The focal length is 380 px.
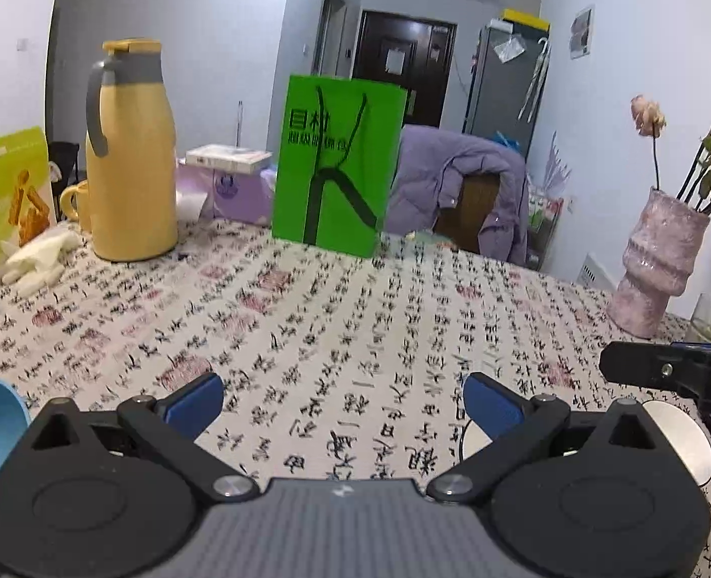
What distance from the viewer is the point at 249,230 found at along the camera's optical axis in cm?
63.9

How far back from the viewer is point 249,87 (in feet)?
8.20

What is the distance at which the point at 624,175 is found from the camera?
1207 millimetres

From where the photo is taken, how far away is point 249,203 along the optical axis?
0.64 meters

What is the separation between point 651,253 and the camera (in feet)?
1.54

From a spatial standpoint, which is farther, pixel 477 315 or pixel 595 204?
pixel 595 204

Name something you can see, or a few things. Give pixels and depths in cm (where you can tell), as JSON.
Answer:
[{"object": "yellow thermos jug", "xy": [129, 153], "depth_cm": 41.0}, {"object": "calligraphy tablecloth", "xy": [346, 311], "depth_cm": 46.7}, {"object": "pink vase", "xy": [659, 259], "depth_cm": 45.8}, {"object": "green paper bag", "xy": [336, 163], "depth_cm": 55.5}, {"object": "silver metal plate", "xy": [679, 437]}]

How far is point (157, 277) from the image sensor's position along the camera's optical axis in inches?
18.18

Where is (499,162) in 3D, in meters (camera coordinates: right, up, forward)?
(0.469, 0.407, 1.116)

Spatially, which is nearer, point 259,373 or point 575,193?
point 259,373

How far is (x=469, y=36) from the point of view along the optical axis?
3754mm

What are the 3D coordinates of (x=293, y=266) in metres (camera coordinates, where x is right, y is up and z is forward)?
(-0.089, 0.033, 0.543)

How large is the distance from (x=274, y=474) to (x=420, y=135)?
1161mm

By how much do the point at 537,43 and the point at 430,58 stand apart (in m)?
2.03

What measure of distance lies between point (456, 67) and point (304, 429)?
484.7 cm

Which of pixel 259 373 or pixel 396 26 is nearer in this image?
pixel 259 373

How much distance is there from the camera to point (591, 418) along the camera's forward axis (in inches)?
3.42

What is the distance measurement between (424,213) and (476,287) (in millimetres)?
669
